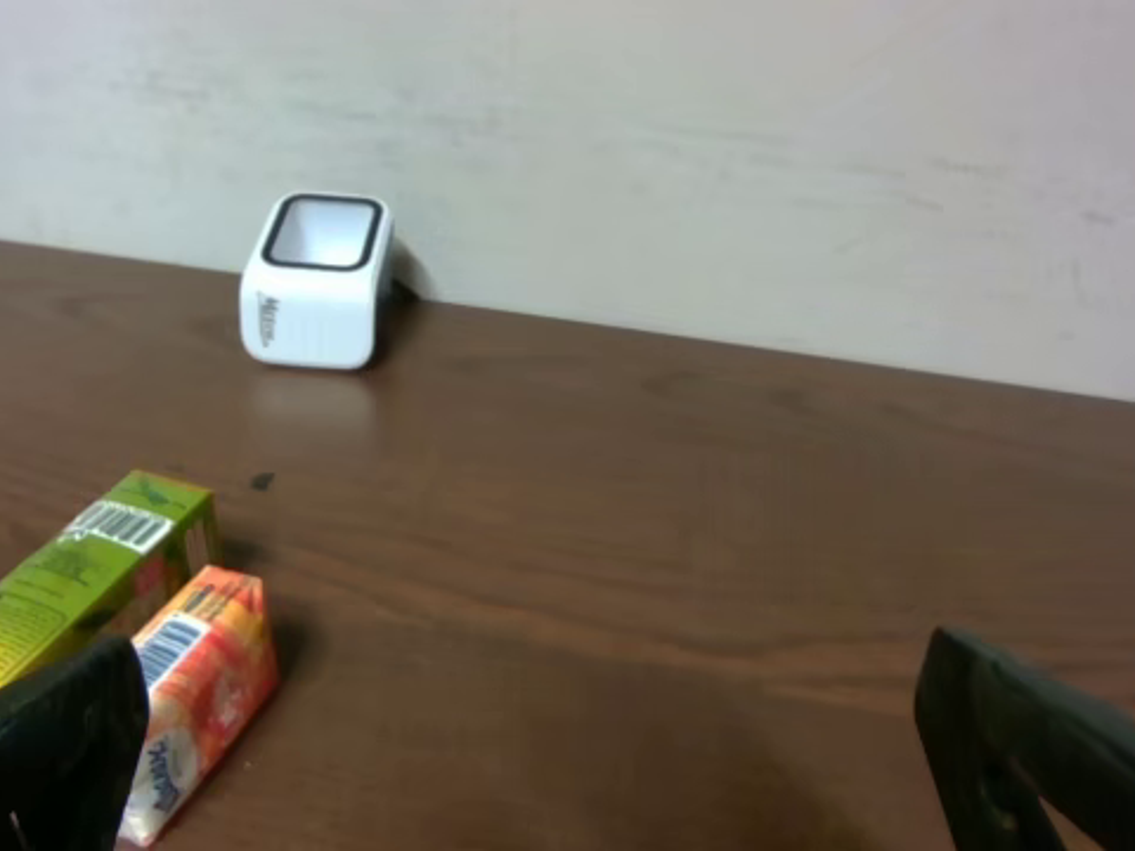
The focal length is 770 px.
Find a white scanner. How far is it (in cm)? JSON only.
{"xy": [315, 284], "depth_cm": 48.4}
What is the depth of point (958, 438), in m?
0.492
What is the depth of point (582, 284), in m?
0.597
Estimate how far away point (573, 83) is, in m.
0.529
